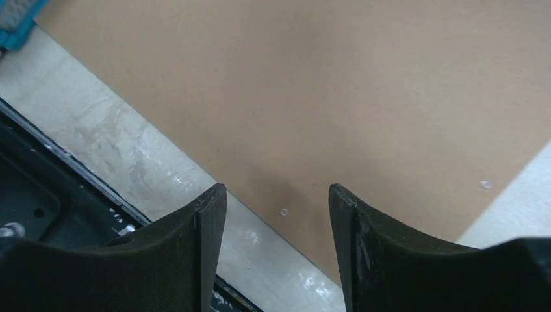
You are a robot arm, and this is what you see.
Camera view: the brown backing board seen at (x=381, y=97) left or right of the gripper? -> Right, as far as I can tell.
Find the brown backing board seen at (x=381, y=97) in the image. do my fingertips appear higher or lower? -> The fingertips are lower in the image.
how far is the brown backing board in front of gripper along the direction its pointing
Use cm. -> Looks like 6 cm.
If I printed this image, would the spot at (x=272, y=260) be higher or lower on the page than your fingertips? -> The spot at (x=272, y=260) is lower in the image.
